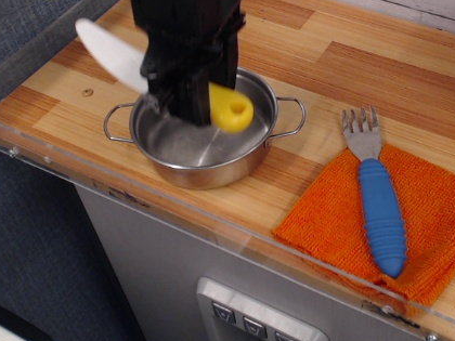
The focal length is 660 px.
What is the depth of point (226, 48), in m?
0.418
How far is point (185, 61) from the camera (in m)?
0.390
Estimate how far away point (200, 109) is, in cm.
40.8
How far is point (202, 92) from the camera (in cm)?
40.1
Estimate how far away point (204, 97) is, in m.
0.406
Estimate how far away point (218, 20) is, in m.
0.398
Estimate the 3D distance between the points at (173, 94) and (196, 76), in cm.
1.7
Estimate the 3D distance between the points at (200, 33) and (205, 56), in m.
0.031
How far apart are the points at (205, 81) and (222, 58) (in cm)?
3.0
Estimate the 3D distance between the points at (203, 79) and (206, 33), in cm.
2.8
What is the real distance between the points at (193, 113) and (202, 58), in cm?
3.4
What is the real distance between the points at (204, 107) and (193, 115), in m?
0.014
